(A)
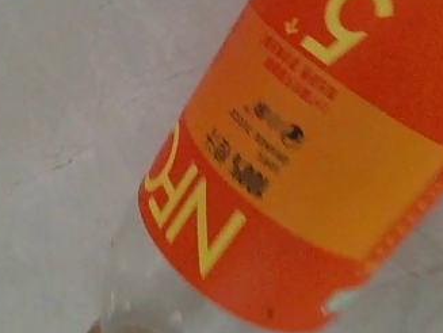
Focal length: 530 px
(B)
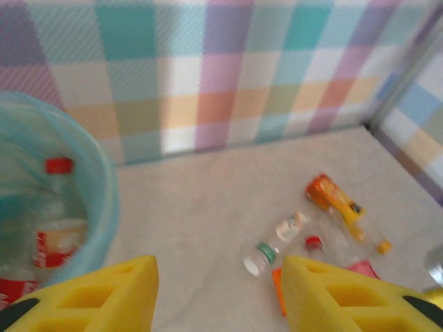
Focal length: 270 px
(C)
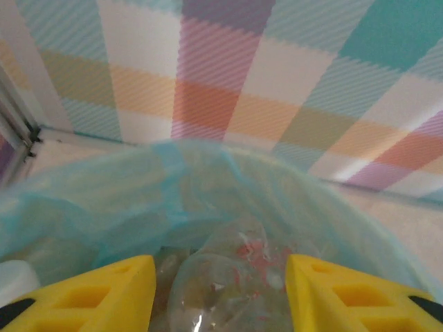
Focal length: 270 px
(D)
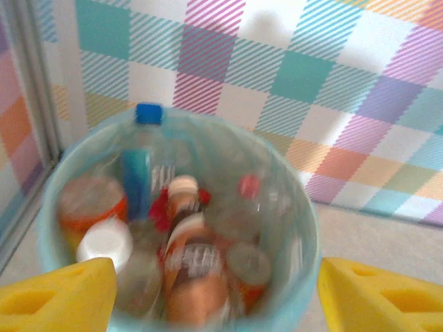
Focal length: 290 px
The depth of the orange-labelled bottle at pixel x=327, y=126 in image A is 93 millimetres.
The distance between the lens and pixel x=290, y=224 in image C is 173 millimetres.
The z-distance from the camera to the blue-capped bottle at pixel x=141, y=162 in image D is 350 millimetres.
